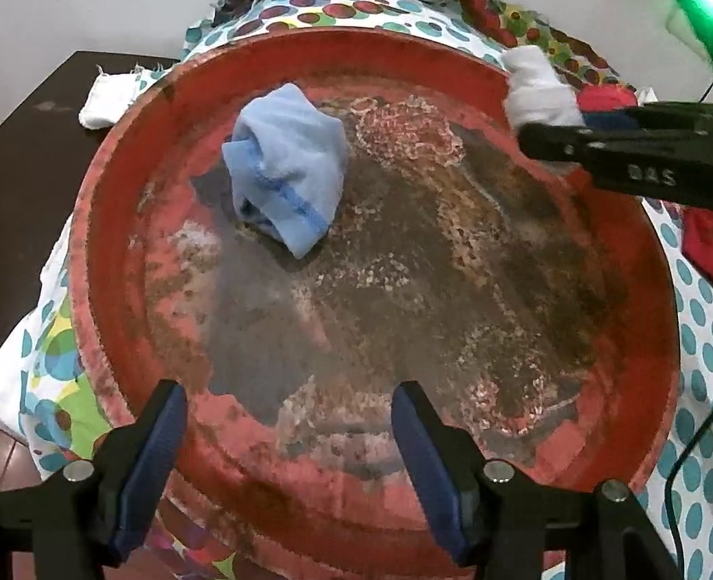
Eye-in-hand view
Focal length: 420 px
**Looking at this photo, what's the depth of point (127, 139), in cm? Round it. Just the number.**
17

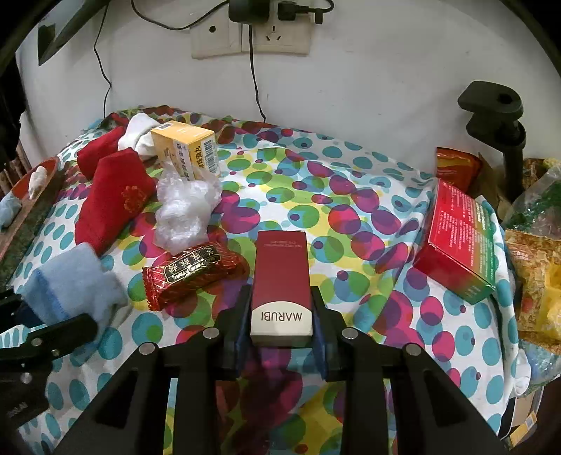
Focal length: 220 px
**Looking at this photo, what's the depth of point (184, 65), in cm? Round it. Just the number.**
23

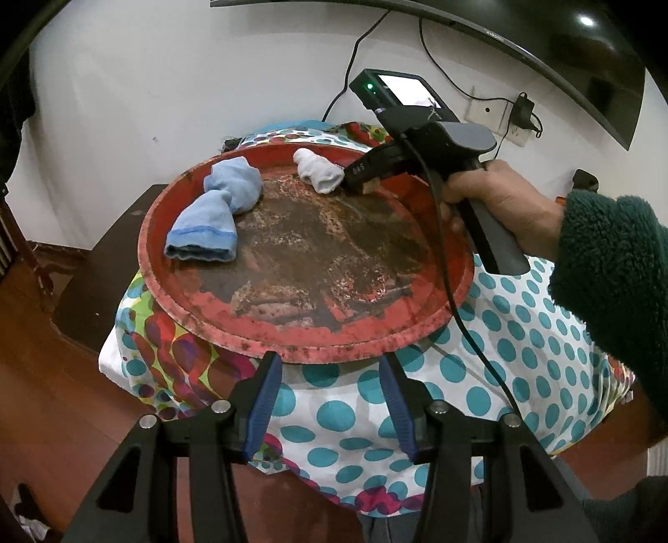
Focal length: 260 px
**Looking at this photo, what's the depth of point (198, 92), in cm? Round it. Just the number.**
39

